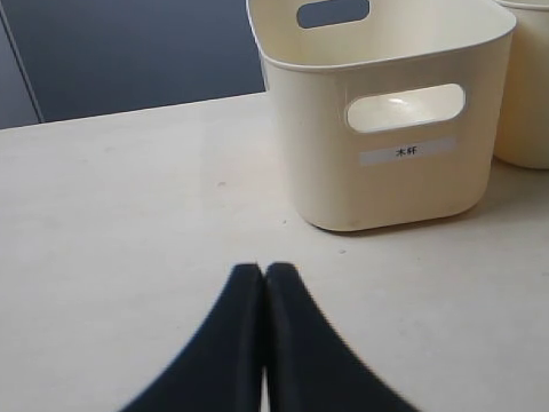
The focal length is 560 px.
Give me the direct distance from pixel (345, 87) to pixel (60, 244). [inches]
About 11.4 in apart.
what is distance of pixel (345, 87) to the camera
[inches]
I'd estimate 14.7 in.
Farther one, pixel (152, 353) or pixel (120, 145)?
Probably pixel (120, 145).
What's the depth of pixel (68, 24) in this frame? [inches]
It's about 39.8 in away.
